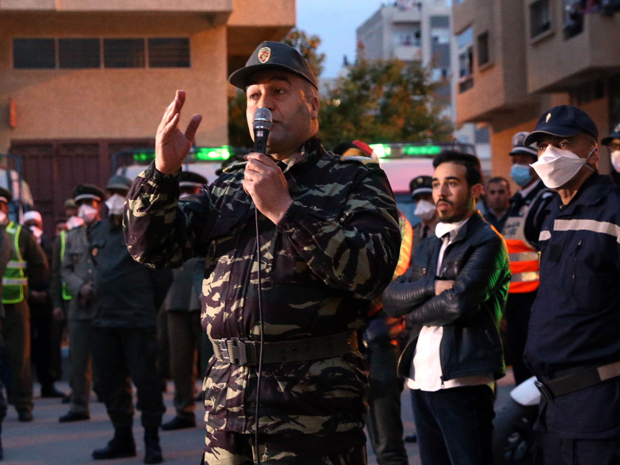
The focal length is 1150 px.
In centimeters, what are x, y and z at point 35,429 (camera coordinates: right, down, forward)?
(-262, 188, 1082)

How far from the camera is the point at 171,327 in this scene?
11.1m

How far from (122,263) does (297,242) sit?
620 cm

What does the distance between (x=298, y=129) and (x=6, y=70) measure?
23.1 meters

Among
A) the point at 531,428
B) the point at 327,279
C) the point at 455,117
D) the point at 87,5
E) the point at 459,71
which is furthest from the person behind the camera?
the point at 455,117

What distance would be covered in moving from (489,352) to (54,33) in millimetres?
22051

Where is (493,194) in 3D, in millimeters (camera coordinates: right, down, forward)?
(1818, -376, 11481)

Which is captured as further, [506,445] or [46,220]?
[46,220]

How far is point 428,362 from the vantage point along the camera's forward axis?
5.31 m

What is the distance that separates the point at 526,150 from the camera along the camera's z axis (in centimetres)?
1075

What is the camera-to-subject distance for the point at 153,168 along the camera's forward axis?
3.58 meters

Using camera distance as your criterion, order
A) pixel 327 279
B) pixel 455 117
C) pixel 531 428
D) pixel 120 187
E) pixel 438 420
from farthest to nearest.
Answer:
pixel 455 117 → pixel 120 187 → pixel 531 428 → pixel 438 420 → pixel 327 279

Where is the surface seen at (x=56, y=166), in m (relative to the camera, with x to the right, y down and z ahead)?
(-5.63, -1.46, 25.28)

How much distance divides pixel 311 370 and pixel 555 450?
4.88ft

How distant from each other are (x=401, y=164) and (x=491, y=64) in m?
25.1

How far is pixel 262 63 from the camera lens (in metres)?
3.58

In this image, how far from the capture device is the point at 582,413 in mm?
4436

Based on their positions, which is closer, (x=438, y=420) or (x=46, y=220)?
(x=438, y=420)

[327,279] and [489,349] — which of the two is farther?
[489,349]

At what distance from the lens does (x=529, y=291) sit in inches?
361

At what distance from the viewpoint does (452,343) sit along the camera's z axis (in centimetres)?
524

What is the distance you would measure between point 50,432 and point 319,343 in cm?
763

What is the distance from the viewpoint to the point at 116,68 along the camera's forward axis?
84.6 ft
